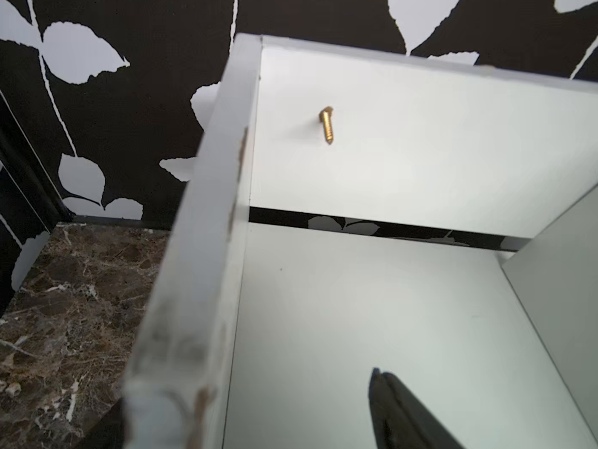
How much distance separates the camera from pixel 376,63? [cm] 12.3 centimetres
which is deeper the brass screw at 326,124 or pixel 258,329 pixel 258,329
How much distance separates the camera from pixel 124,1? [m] 0.277 metres
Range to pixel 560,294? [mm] 184 millimetres
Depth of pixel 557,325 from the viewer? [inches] 7.2 inches
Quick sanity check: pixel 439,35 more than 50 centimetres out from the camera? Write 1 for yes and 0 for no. 0
